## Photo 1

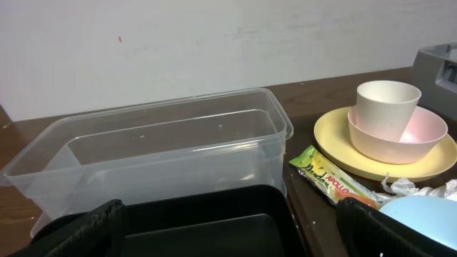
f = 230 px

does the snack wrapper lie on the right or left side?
right
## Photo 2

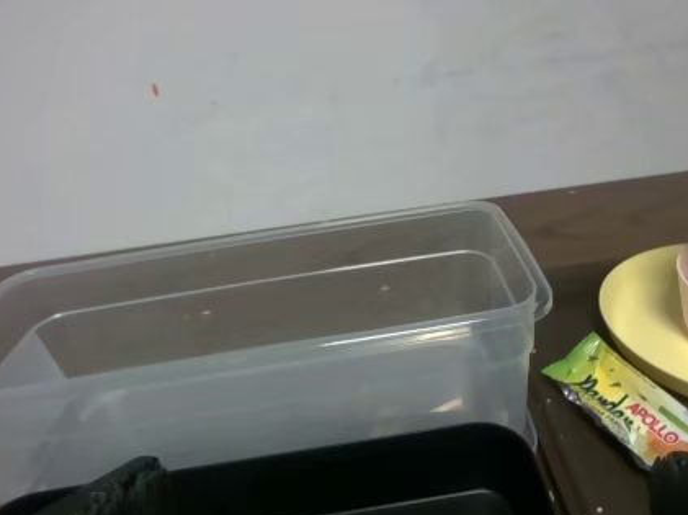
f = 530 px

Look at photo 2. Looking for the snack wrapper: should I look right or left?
right
